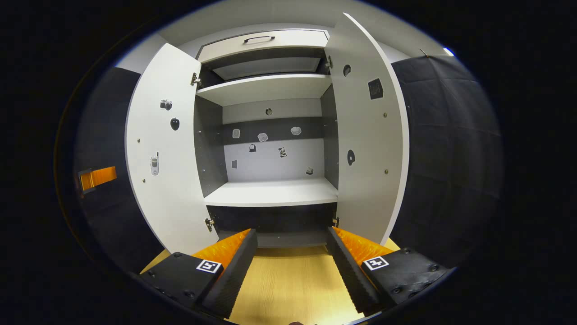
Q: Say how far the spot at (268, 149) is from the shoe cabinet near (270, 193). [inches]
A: Approximately 11.3in
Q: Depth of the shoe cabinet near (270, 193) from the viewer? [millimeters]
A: Approximately 533mm
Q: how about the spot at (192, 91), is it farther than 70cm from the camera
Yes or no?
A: No
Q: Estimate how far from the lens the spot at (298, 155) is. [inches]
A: Approximately 28.7in
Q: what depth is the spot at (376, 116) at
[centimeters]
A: Approximately 19.9cm
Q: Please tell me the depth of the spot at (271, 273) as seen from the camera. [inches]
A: Approximately 16.2in
